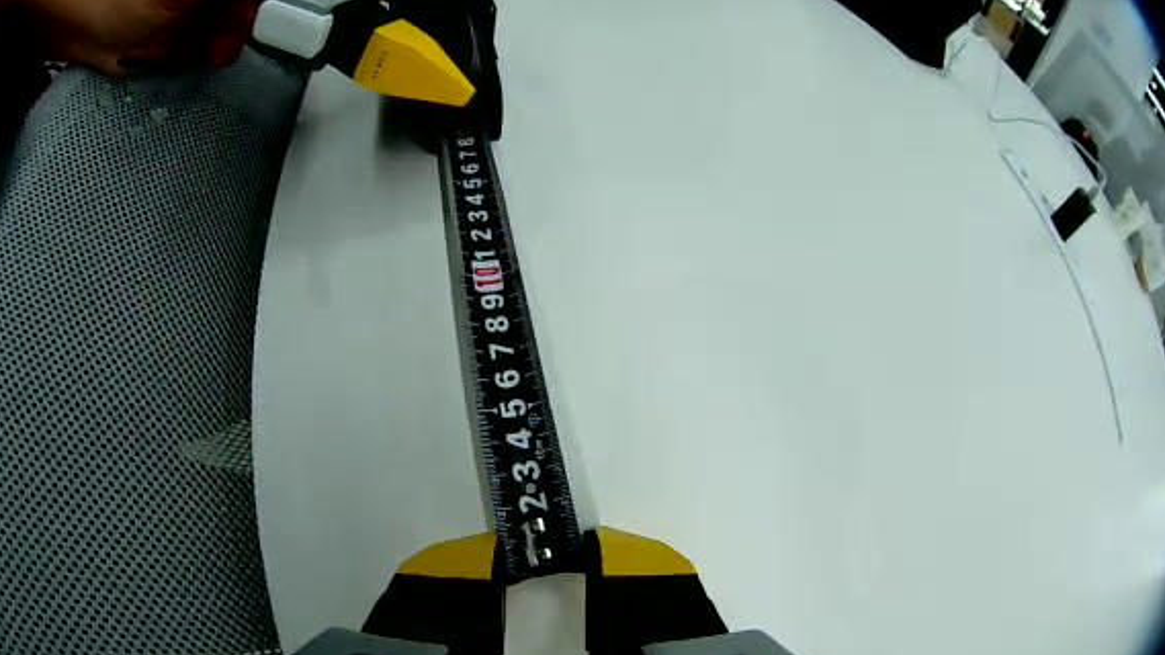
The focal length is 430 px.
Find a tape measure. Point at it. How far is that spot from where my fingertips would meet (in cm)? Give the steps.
Where the fingertips would meet: pixel (559, 513), depth ~ 12.5 cm
Tape measure: pixel (516, 443), depth ~ 11.9 cm
Ahead = object depth - fingertip depth = 11.9 - 12.5 = -0.6 cm
Right of the fingertips ~ -1.3 cm
Down from the fingertips ~ -2.6 cm
Straight-line distance = sqrt(ahead**2 + right**2 + down**2) = sqrt((-0.6)**2 + (-1.3)**2 + (-2.6)**2) = 3.0 cm
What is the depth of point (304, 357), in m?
0.160
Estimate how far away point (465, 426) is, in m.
0.144
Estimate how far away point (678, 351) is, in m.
0.151
